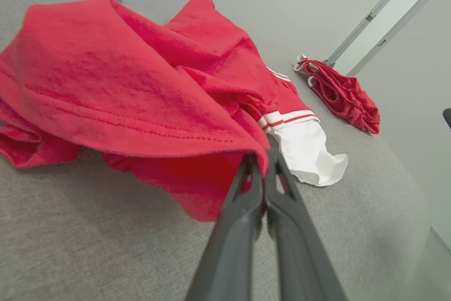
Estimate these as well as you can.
Width of the red garment at pixel (341,93) please.
Options: 34 mm | 64 mm
64 mm
Determine the length of the red garment at pixel (341,93).
Options: 190 mm | 108 mm
190 mm
I want to know how far the red garment at pixel (341,93) is from the camera.
Options: 255 mm | 849 mm | 140 mm | 465 mm
465 mm
